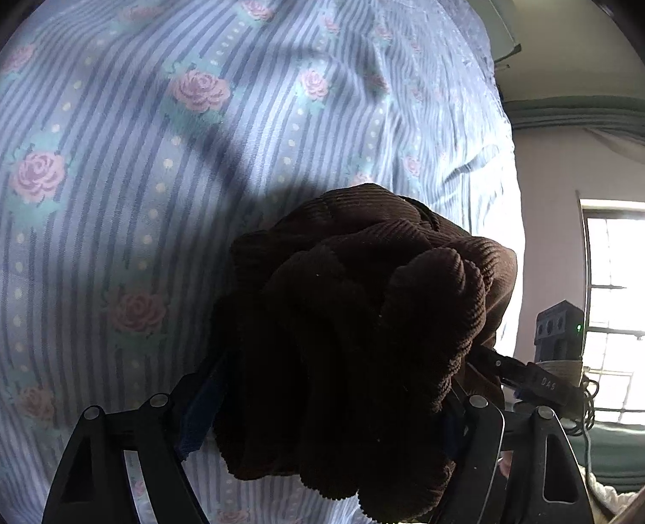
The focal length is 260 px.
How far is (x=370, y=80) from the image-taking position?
15.5cm

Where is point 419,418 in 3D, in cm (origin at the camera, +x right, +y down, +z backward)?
(3.0, 4.6, -6.5)

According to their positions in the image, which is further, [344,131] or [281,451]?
[344,131]

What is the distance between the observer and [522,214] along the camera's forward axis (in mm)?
1483

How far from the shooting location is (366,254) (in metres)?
0.087

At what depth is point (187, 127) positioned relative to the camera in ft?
0.276

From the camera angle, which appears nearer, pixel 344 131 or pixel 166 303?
pixel 166 303

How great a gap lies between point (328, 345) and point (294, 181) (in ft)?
0.245

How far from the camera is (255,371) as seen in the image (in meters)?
0.088

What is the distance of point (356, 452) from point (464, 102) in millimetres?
460

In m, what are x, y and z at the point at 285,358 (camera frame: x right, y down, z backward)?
(-0.014, 0.036, -0.092)

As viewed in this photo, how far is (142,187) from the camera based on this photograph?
76mm

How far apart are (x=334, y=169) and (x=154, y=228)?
9.3cm

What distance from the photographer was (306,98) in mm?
121

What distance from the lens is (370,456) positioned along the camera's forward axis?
70 millimetres

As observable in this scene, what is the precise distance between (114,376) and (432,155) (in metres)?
0.269

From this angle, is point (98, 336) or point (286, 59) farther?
point (286, 59)

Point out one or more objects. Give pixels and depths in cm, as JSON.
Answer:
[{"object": "rose-striped bedsheet", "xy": [109, 183], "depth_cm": 6.7}]
